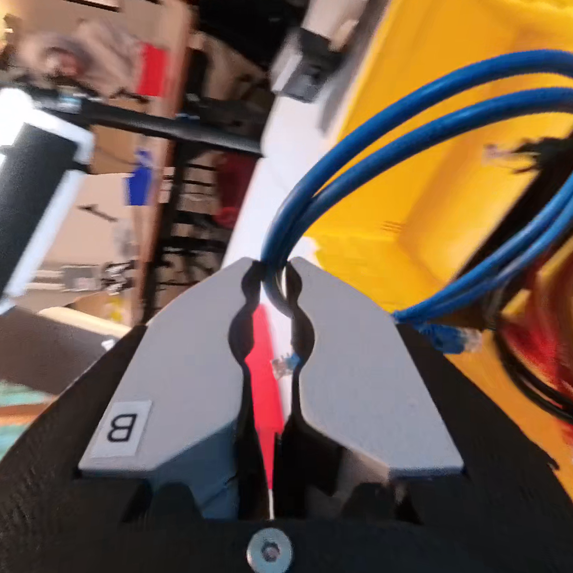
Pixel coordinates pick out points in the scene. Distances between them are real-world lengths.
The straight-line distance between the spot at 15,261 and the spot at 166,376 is 49.3 centimetres.
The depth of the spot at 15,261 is 46.0 centimetres.
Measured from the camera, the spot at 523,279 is 24.9 centimetres away.
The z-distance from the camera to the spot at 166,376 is 7.9 centimetres.
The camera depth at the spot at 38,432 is 6.7 centimetres.
